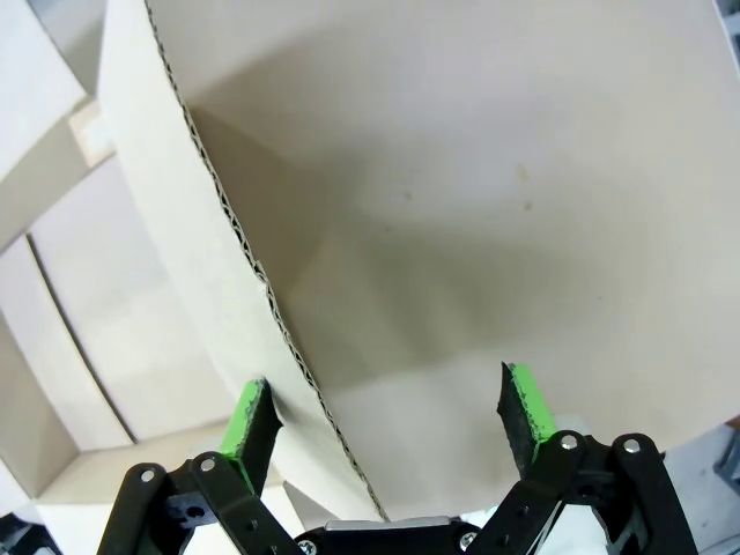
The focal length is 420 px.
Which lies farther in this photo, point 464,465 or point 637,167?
point 464,465

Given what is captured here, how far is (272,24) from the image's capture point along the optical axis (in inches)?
9.84

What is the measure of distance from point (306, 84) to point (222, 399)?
0.26 m

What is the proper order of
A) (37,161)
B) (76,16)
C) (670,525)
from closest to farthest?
1. (670,525)
2. (37,161)
3. (76,16)

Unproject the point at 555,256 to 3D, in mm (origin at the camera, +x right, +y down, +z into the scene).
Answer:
(129, -20, 275)

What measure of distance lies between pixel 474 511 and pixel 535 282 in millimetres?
228

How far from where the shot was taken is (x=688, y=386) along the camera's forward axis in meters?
0.29

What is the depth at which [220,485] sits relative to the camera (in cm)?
9.4

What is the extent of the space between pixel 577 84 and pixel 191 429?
1.389ft

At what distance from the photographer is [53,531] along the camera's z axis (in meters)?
0.30

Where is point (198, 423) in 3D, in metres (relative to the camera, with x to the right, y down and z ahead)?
(-0.158, 0.127, 0.350)

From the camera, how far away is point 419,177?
0.890 ft

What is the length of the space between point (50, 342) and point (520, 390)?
44.6 cm

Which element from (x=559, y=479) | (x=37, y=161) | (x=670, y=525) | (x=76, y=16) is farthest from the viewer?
(x=76, y=16)

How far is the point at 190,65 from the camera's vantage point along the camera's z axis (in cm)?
26.4

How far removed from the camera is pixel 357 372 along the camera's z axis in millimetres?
319

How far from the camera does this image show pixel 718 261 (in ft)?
0.84

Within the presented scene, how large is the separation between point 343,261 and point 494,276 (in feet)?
0.35

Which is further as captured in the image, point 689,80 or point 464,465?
point 464,465

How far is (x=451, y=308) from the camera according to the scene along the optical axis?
0.967ft

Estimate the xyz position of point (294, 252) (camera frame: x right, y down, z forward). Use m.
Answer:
(-0.055, -0.023, 0.296)

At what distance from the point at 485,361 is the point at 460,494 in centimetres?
14.0

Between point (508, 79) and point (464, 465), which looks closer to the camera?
point (508, 79)
